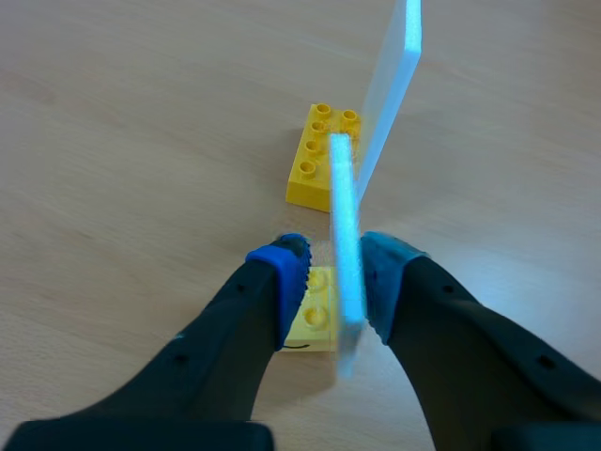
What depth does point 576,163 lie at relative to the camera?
247 mm

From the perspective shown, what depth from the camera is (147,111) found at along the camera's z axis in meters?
0.217

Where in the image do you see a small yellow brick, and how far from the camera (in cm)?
(315, 320), 14.8 cm

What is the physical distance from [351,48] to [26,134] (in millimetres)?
219

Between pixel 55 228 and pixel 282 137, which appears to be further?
pixel 282 137

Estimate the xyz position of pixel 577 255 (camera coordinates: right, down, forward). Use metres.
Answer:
(0.156, 0.013, 0.208)

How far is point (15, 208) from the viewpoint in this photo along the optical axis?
175mm

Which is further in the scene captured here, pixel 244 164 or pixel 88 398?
pixel 244 164

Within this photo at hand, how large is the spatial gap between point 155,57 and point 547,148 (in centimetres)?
27.0

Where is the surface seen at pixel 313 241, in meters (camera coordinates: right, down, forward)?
(0.005, 0.005, 0.188)

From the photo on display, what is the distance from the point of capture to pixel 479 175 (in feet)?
0.747

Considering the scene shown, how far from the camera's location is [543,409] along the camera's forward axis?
6.6 cm

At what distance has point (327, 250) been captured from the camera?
186 millimetres

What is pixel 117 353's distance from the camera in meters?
0.149

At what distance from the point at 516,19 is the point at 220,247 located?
34.8cm

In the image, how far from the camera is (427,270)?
10.8 centimetres

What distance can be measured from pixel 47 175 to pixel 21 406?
0.359ft

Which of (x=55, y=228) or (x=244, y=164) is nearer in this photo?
(x=55, y=228)

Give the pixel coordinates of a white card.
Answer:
(346, 236)
